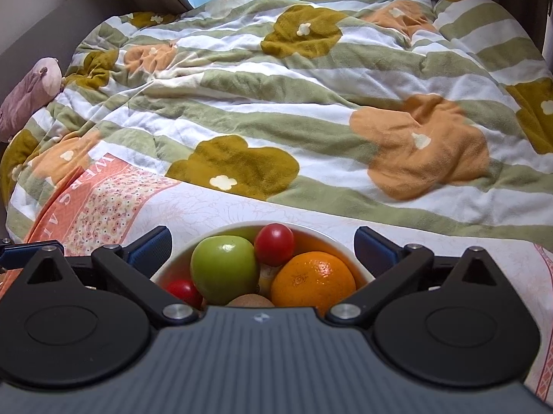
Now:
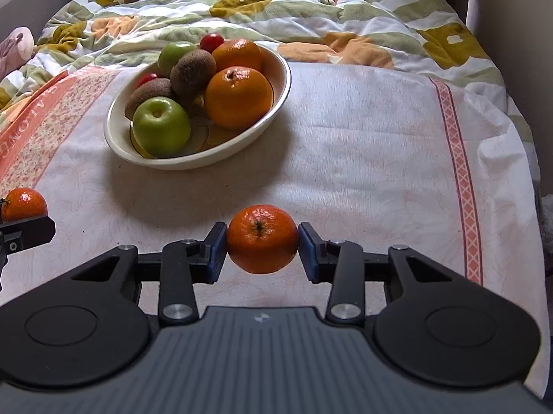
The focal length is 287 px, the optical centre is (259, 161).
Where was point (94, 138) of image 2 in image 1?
hidden
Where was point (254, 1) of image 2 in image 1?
[315, 37]
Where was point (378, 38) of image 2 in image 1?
[471, 108]
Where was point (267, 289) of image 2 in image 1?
out of view
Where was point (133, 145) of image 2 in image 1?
hidden
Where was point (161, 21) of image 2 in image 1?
[203, 55]
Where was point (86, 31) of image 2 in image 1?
[118, 64]
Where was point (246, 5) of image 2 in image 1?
[305, 42]
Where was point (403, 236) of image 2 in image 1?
out of view
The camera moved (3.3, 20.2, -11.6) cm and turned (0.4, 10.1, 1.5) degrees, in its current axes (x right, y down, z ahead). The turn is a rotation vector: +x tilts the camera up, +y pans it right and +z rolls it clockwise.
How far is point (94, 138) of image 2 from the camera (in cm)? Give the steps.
Same point in image 1: hidden, so can't triangulate
Depth ≈ 30.9 cm
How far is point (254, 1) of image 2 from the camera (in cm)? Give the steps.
Same point in image 1: (315, 37)
Lens distortion: too large to triangulate
Depth ≈ 85.1 cm
